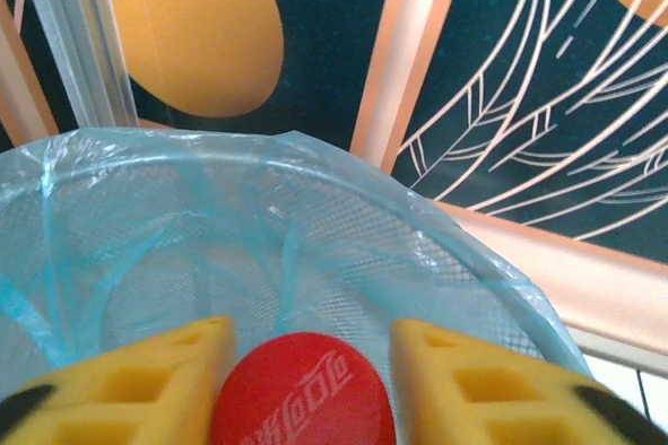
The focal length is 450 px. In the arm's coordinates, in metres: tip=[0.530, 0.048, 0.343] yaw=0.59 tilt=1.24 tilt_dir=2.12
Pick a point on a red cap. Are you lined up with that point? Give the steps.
Red cap: pixel (304, 389)
Where the gripper would land, going straight down: (310, 339)
Offset right in the image ≈ -0.002 m
Offset up in the image ≈ -0.014 m
Image right, in the arm's axes = (cos(yaw), sin(yaw)) = (cos(0.59), sin(0.59)) = (0.831, 0.556)
Image up, in the arm's axes = (-sin(yaw), cos(yaw)) = (-0.556, 0.831)
Move = offset right * image right + offset up * image up = -0.002 * (0.831, 0.556) + (-0.014) * (-0.556, 0.831) = (0.006, -0.013) m
New position = tip + move = (0.530, 0.048) + (0.006, -0.013) = (0.536, 0.035) m
Length of the move = sqrt(0.006^2 + (-0.013)^2) = 0.014 m
Lined up (within 0.02 m)? 0.014 < 0.02, so yes
